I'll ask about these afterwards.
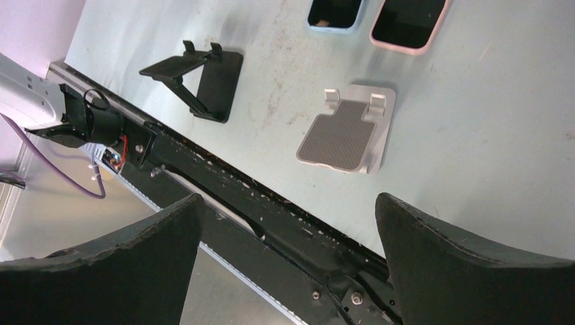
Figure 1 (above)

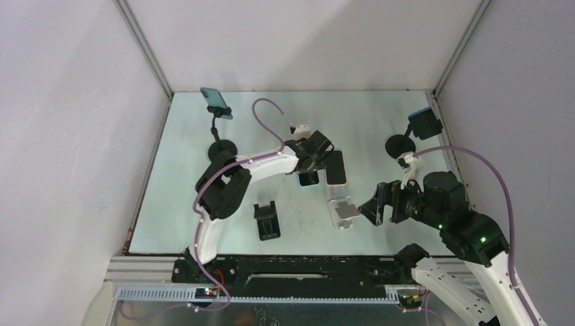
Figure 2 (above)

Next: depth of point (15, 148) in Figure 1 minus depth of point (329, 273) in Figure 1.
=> Approx. 13 in.
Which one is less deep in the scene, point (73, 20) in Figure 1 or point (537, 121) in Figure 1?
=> Point (537, 121) in Figure 1.
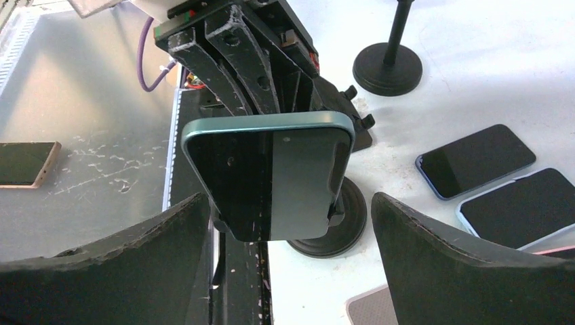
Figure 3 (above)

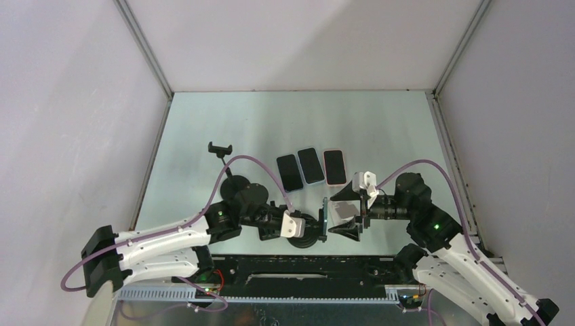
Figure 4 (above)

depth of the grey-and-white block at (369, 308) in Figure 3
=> Approx. 9 in.
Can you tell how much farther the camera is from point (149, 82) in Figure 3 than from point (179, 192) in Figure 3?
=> Approx. 5 in.
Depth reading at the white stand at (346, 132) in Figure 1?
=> Approx. 11 in.
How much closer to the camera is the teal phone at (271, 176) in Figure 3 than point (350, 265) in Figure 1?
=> 9 in.
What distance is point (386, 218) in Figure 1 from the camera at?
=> Approx. 5 in.
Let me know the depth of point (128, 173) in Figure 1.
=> Approx. 22 in.
